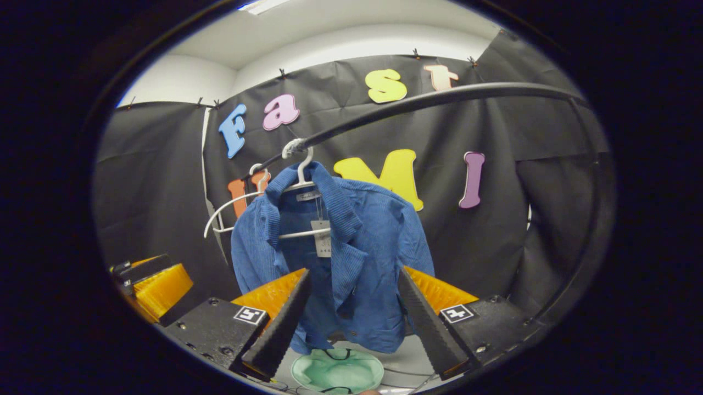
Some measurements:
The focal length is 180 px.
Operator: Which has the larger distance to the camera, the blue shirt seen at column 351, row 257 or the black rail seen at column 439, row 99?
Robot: The blue shirt
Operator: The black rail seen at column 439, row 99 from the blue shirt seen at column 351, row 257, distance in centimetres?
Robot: 26.0 cm
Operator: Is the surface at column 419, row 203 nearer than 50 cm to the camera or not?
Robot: No
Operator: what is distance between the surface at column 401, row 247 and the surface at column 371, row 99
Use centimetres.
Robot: 73.5 cm
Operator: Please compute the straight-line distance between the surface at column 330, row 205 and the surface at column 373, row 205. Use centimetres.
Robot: 7.6 cm
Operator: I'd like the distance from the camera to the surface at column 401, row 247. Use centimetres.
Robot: 30.0 cm
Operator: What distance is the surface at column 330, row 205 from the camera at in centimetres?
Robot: 24.8 cm
